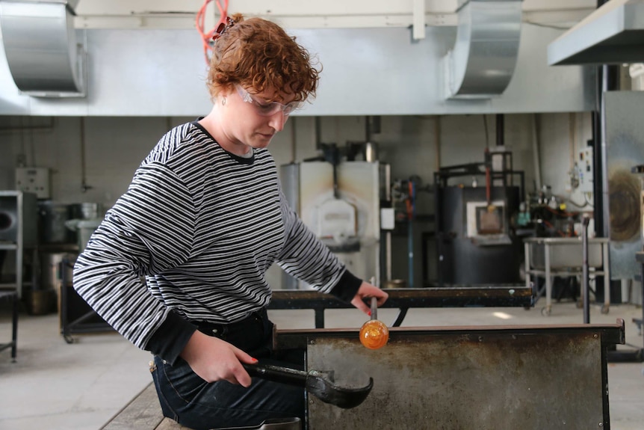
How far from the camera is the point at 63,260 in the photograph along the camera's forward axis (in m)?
4.94

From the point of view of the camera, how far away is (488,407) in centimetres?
134

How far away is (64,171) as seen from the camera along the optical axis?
803cm

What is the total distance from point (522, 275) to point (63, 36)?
5267 millimetres

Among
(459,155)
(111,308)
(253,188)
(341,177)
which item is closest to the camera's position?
(111,308)

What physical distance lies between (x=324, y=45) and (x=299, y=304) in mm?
4262

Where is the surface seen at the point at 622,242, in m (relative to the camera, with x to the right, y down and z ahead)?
(2.51, 0.23, 5.30)

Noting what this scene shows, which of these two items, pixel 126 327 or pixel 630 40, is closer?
pixel 126 327

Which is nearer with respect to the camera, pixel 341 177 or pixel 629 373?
pixel 629 373

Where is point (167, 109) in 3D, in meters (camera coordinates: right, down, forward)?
(-1.41, -0.96, 5.81)

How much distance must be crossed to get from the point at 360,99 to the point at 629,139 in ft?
7.64

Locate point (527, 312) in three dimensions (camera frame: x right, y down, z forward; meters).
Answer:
(1.97, 0.94, 6.07)

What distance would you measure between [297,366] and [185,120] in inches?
293

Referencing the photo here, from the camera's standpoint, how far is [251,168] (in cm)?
145

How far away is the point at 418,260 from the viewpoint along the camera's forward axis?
8258 mm

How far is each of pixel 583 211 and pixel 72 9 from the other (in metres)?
5.50

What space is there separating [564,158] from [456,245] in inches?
68.6

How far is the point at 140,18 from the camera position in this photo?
6.32 metres

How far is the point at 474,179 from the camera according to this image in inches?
294

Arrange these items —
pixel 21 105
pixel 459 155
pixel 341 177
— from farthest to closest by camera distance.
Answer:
pixel 459 155
pixel 341 177
pixel 21 105

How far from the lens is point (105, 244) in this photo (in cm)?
120

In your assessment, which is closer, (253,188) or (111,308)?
(111,308)

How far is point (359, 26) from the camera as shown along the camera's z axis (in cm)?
626
